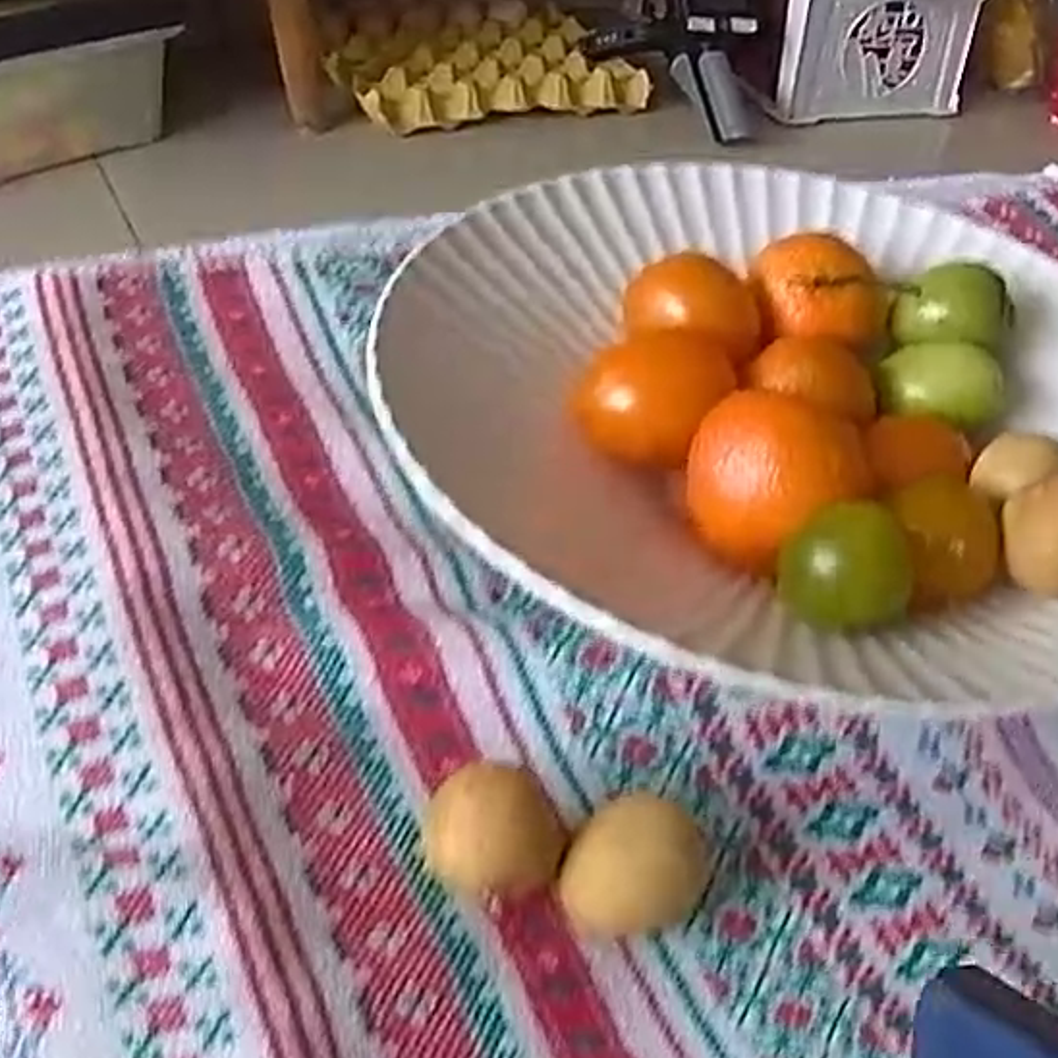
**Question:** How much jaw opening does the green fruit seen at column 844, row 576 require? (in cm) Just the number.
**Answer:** 2.7

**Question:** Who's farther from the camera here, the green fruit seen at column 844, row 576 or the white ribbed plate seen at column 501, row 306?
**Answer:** white ribbed plate

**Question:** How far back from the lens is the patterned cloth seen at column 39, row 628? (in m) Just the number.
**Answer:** 0.293

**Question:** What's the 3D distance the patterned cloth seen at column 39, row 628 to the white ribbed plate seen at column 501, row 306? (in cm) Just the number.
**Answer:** 14.1

